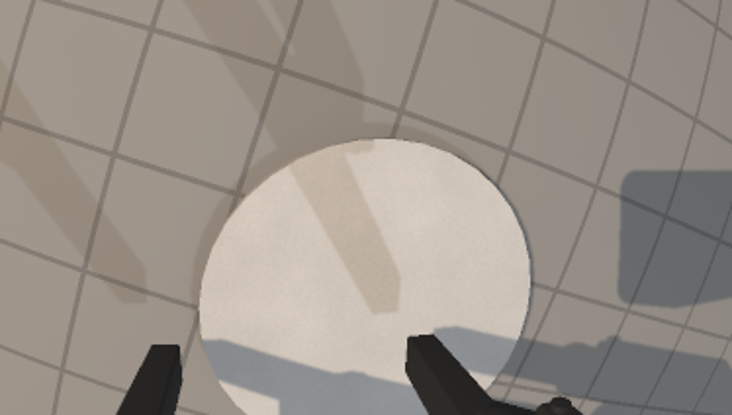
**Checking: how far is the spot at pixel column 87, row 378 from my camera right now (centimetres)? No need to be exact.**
15cm

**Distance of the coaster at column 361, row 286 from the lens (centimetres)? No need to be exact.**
16cm

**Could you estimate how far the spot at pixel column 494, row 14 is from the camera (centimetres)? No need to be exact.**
15cm

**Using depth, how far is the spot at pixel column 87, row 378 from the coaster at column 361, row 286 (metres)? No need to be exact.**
0.09m

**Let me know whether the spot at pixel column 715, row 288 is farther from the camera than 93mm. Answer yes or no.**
yes

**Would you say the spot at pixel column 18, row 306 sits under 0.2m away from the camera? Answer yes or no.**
yes

